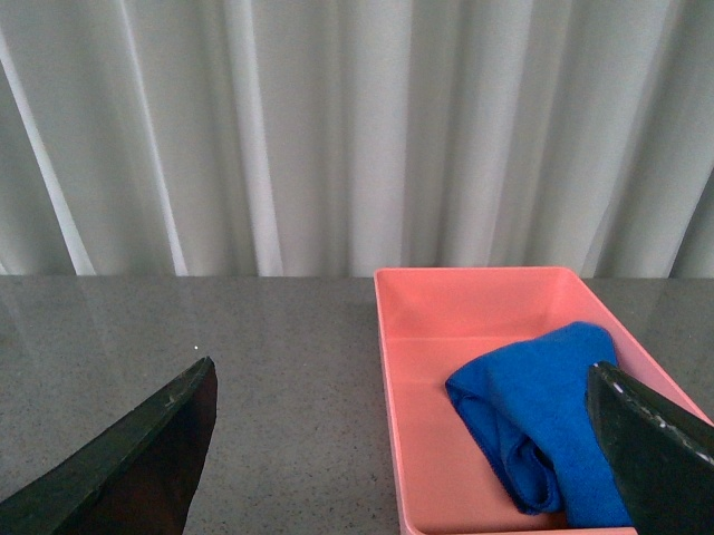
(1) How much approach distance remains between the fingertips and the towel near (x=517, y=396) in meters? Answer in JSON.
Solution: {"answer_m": 0.212}
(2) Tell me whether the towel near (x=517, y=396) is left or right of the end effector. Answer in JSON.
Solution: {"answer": "right"}
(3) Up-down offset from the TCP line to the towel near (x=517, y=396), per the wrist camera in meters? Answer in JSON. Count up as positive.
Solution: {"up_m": -0.224}
